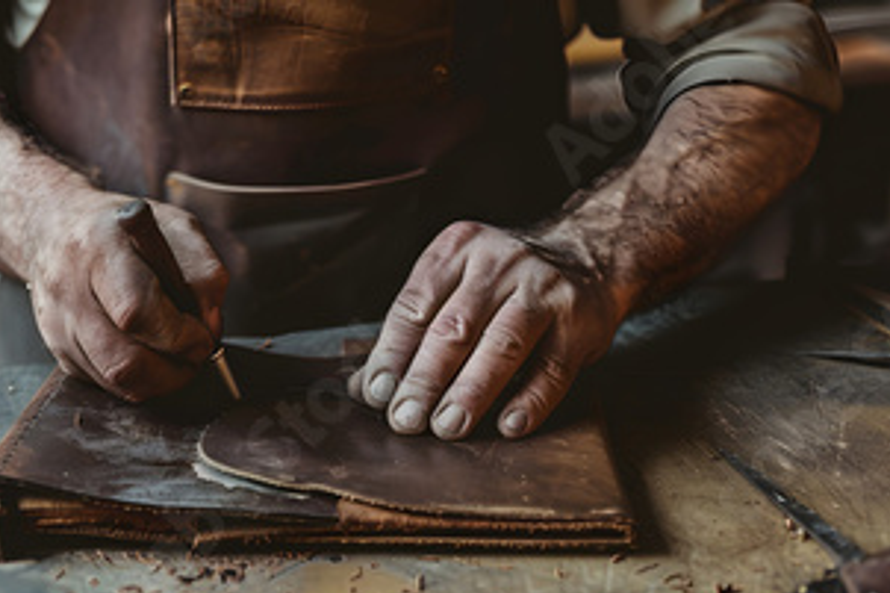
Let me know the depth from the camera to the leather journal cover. Approx. 80.2 cm
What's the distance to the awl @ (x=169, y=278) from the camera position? Approx. 86.7 cm
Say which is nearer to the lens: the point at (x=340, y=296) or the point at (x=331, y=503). The point at (x=331, y=503)
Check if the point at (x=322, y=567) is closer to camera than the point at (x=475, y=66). Yes
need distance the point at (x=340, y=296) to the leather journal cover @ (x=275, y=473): Approx. 32.0 cm
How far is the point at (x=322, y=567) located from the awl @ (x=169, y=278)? Approx. 17.4 cm
